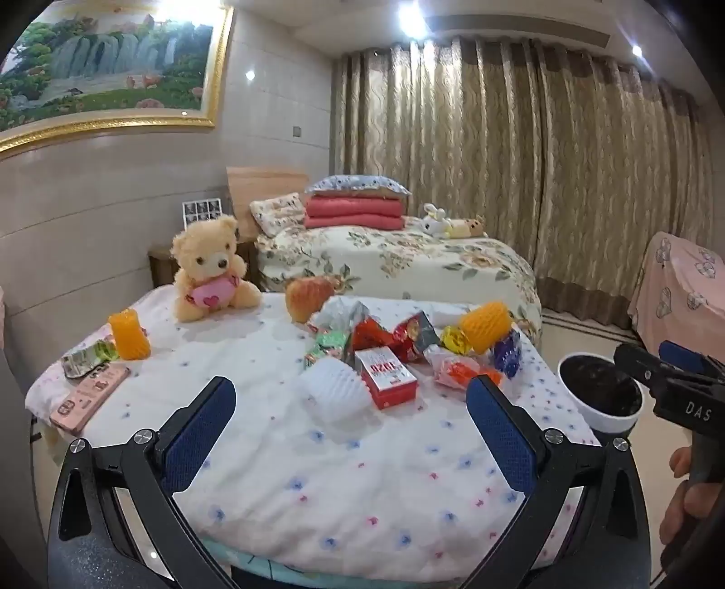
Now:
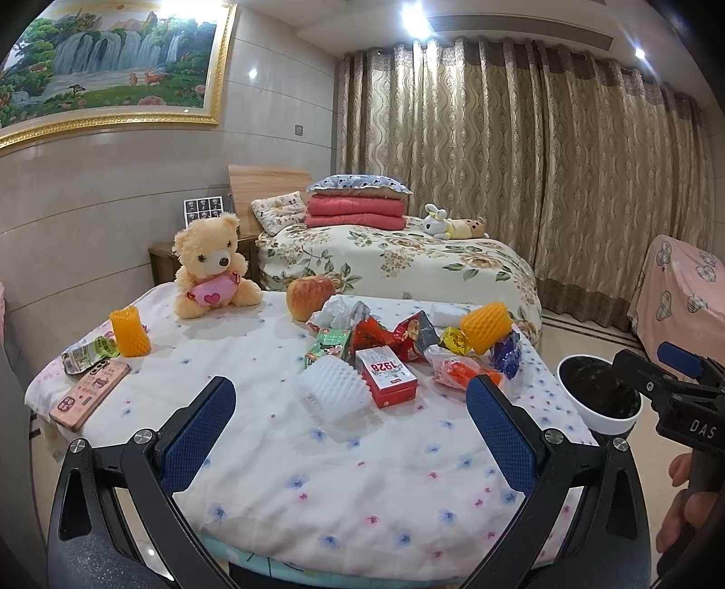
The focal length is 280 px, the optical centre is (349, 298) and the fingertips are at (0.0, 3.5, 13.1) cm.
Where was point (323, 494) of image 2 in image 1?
[323, 496]
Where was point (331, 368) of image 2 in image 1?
[330, 369]
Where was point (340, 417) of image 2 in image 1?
[340, 418]
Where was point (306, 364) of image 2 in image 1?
[305, 365]
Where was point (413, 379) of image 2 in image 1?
[413, 380]
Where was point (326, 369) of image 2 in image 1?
[325, 371]
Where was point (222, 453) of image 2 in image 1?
[221, 455]
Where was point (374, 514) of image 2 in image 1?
[375, 515]
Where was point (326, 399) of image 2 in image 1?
[325, 400]
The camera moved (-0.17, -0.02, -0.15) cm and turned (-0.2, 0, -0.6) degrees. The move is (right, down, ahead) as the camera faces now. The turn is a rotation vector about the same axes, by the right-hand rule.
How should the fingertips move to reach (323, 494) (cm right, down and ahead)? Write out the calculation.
Match in image 1: (323, 496)
Lens distortion: too large to triangulate
Depth ≈ 19.2 cm
Right of the camera ≈ -2.2 cm
Down from the camera ≈ 16.5 cm
From the fingertips = (right, down, depth) - fingertips = (-2.2, 16.5, 19.2) - (0.0, 3.5, 13.1) = (-2.2, 13.0, 6.1) cm
Between the fingers? no
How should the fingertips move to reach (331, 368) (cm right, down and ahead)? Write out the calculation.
Match in image 1: (330, 369)
Lens distortion: small
Corrected for the turn = (330, 369) rotated by (0.2, 0, 0.6) degrees = (329, 368)
Shift in x = 329 - 331 = -2 px, too small to triangulate
Depth ≈ 29.2 cm
Right of the camera ≈ -2.0 cm
Down from the camera ≈ 7.5 cm
From the fingertips = (right, down, depth) - fingertips = (-2.0, 7.5, 29.2) - (0.0, 3.5, 13.1) = (-2.0, 4.0, 16.1) cm
Between the fingers? no
